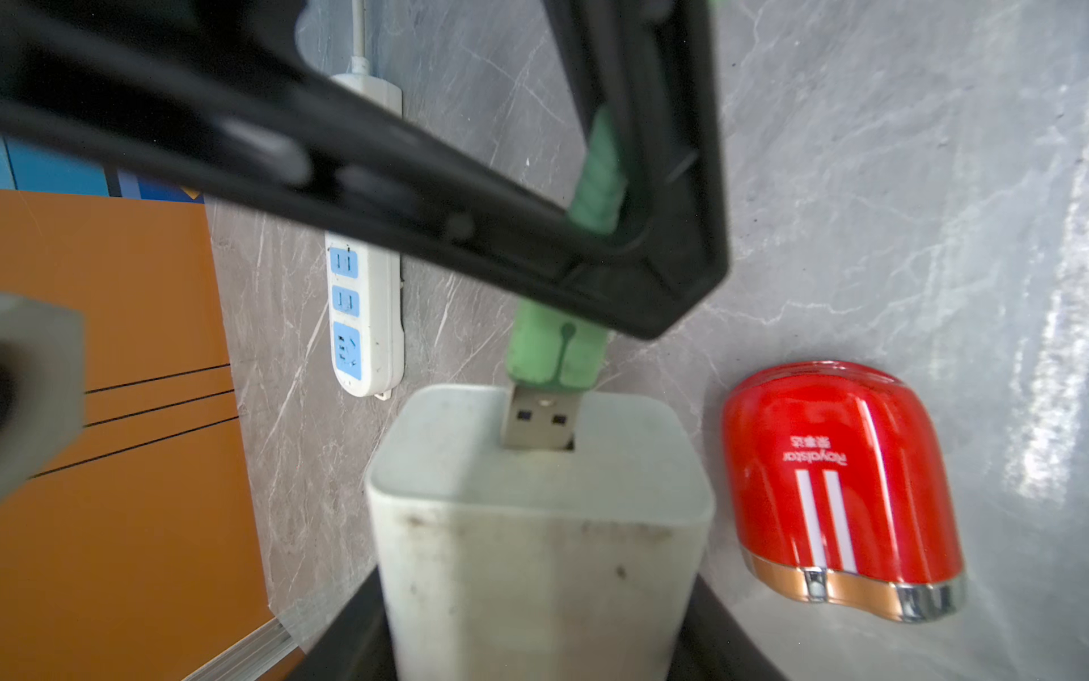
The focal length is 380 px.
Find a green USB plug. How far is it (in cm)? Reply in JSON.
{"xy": [557, 346], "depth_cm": 5.6}
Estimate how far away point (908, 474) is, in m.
0.103
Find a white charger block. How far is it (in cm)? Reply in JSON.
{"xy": [539, 551], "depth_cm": 5.5}
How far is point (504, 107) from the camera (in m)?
0.193
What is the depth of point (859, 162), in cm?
11.9
